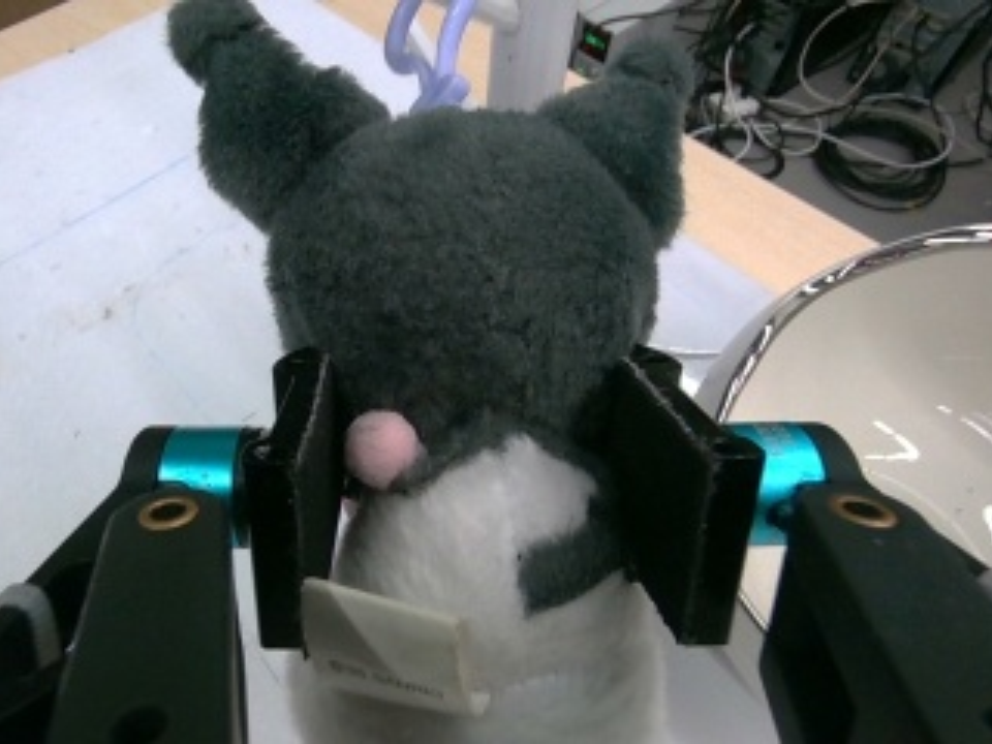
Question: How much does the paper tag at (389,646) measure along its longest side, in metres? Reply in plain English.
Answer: Maybe 0.019 m.

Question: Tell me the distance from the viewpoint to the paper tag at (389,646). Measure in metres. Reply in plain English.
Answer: It's about 0.070 m away.

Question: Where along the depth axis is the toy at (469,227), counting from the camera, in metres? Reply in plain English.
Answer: 0.075 m from the camera.

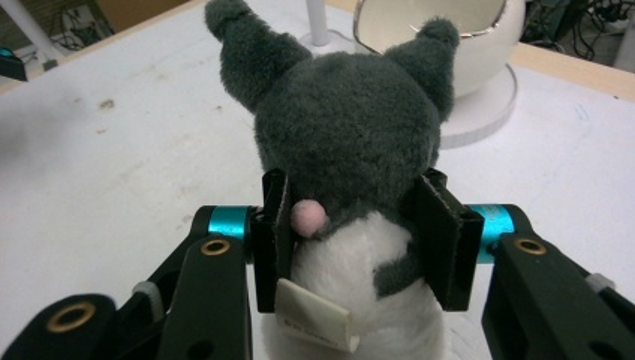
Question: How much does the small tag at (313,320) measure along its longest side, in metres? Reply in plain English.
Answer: Maybe 0.021 m.

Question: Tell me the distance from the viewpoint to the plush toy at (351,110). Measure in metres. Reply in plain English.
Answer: It's about 0.074 m away.

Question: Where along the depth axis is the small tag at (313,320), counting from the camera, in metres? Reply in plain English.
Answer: 0.070 m from the camera.

